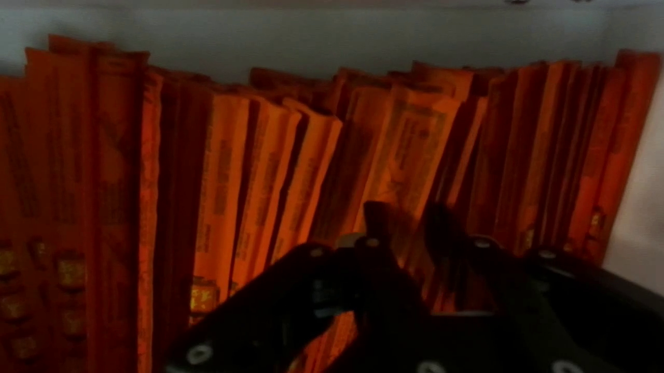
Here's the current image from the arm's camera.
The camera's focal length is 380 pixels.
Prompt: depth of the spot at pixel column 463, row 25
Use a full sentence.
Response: The range from the camera to the spot at pixel column 463, row 25 is 17.0 cm.

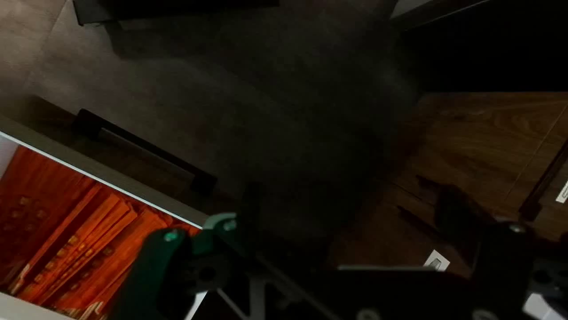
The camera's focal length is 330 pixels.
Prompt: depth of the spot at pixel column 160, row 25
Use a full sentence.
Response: The range from the camera to the spot at pixel column 160, row 25 is 120.5 cm.

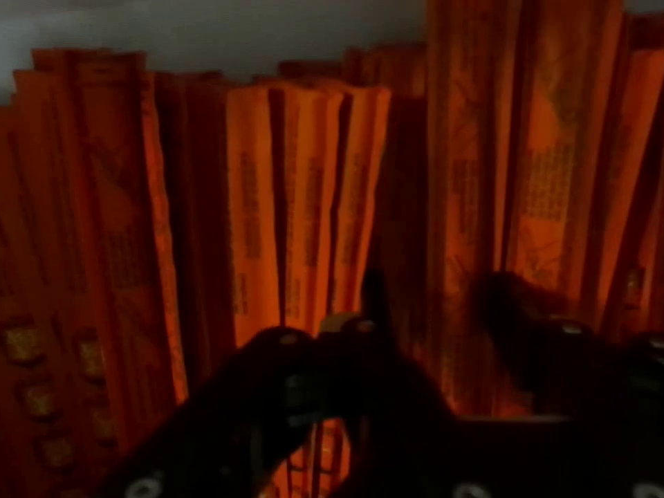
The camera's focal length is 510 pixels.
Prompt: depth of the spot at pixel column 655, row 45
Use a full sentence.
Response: The range from the camera to the spot at pixel column 655, row 45 is 13.1 cm.

